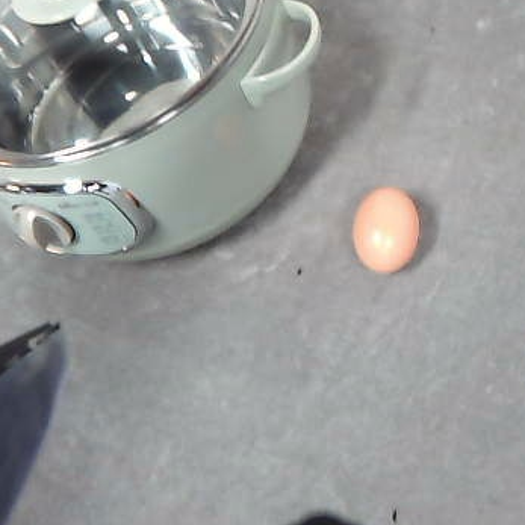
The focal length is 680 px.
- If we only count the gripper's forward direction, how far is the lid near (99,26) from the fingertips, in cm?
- 41.5 centimeters
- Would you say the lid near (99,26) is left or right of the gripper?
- Left
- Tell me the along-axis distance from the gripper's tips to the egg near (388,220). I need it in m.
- 0.277 meters
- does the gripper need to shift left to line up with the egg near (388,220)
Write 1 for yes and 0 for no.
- 0
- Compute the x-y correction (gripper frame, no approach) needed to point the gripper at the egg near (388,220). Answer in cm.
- Right 4.7 centimeters, down 8.7 centimeters
